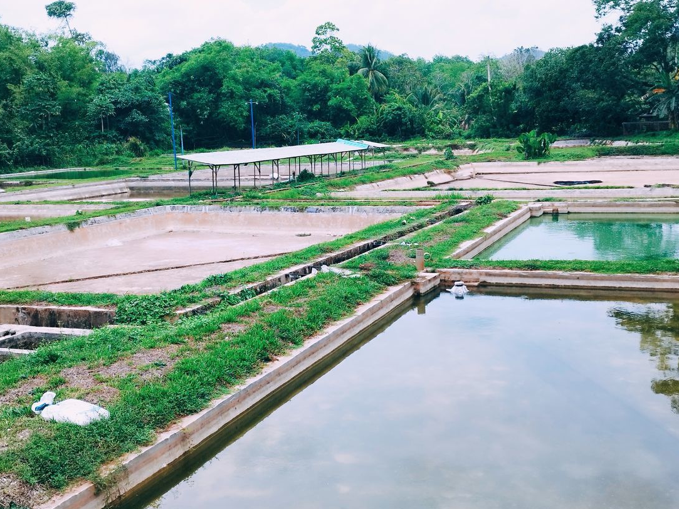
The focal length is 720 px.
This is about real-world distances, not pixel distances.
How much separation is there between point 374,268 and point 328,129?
3845cm

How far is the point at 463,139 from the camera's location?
4486 cm

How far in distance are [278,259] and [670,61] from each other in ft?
114

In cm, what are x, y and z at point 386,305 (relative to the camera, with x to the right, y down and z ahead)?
(68, 74, 1034)

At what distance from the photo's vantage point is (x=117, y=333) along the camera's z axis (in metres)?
8.14

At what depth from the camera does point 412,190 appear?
2266cm

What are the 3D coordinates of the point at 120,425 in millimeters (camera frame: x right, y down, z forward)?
(-1760, 1370, 5718)

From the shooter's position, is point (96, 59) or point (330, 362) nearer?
point (330, 362)

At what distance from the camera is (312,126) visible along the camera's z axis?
161 ft

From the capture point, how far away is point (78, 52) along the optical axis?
4633 centimetres

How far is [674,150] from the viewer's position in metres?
32.1

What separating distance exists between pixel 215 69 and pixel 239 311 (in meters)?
42.7

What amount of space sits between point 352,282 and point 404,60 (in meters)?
59.8

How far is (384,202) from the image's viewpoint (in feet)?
65.8

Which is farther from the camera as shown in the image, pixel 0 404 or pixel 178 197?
pixel 178 197

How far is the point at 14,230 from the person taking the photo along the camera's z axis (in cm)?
1589

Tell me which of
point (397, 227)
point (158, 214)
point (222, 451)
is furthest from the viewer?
point (158, 214)

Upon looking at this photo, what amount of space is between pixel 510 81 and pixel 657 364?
4518 cm

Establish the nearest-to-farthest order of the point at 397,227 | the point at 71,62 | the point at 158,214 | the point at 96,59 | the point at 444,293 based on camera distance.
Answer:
the point at 444,293 < the point at 397,227 < the point at 158,214 < the point at 71,62 < the point at 96,59

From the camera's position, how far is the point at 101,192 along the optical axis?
27.5 metres

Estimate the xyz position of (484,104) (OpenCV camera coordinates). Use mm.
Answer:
(9531, -9801, 47253)

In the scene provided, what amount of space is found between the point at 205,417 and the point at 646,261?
8904mm

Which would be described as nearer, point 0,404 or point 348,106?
point 0,404
